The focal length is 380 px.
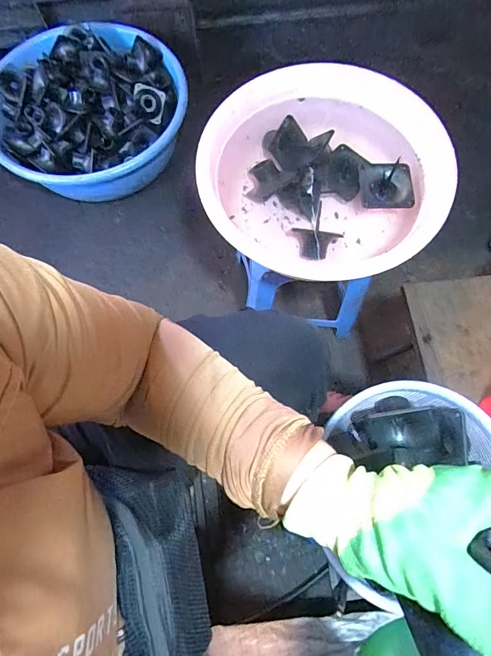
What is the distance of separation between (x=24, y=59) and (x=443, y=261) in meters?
1.520

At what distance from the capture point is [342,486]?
216 millimetres

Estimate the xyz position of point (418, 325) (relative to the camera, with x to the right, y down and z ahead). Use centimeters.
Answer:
(31.8, -0.5, 69.9)

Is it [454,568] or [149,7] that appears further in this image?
[149,7]

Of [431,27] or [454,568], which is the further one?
[431,27]

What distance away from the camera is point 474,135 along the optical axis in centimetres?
143.7

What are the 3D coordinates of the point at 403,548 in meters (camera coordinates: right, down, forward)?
(0.074, 0.103, 0.178)

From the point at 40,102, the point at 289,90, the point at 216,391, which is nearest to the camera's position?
the point at 216,391

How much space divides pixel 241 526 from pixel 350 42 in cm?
186.8

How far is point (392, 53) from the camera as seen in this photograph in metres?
1.564

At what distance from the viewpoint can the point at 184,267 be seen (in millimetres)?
1266

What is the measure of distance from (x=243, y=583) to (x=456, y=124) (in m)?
1.734

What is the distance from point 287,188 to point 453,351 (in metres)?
0.427

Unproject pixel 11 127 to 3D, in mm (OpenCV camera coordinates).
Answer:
(-716, -614, 1162)

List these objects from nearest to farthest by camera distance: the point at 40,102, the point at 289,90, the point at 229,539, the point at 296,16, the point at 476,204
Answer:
the point at 289,90
the point at 229,539
the point at 40,102
the point at 476,204
the point at 296,16

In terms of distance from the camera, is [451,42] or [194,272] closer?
[194,272]

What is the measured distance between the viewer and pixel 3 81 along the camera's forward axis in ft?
3.929

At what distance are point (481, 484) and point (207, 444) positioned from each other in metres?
0.164

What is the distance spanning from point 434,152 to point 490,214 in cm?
81.5

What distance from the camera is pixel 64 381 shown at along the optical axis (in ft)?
0.679

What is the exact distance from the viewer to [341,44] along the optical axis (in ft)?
5.228

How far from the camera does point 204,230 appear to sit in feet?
4.006

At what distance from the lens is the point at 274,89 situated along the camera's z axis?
0.723m
